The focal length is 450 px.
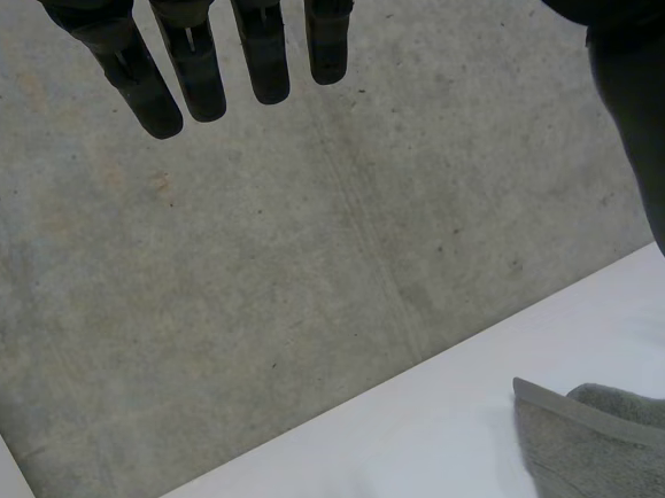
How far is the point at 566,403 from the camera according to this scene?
411 millimetres

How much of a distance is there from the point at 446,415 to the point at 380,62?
50.6 cm

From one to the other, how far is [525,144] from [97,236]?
665mm

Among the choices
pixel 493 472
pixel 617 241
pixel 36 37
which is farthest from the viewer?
pixel 617 241

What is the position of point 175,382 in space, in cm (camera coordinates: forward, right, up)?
(64.5, -22.4, -19.1)

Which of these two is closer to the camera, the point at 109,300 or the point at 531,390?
the point at 531,390

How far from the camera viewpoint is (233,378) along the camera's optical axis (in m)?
0.660

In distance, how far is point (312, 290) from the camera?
2.216ft

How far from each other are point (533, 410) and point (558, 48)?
1.960 feet

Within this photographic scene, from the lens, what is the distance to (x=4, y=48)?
582mm

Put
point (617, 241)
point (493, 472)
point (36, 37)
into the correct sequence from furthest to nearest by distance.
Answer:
point (617, 241) > point (36, 37) > point (493, 472)

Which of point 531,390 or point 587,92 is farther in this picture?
point 587,92

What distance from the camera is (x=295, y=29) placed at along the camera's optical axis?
0.651 meters

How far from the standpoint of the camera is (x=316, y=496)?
0.494 m

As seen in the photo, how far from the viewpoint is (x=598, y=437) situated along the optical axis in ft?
1.220

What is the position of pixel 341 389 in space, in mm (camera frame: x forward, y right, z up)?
(691, 14, -215)

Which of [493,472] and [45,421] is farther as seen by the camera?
[45,421]

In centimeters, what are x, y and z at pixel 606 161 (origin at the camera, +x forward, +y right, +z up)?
(75.9, 47.1, 15.1)

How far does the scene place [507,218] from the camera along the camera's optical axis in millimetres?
729

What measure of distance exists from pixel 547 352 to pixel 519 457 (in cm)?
19.9

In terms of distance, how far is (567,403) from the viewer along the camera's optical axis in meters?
0.410

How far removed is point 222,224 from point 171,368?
0.218 meters

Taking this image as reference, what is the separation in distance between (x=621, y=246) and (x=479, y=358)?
36.2 cm
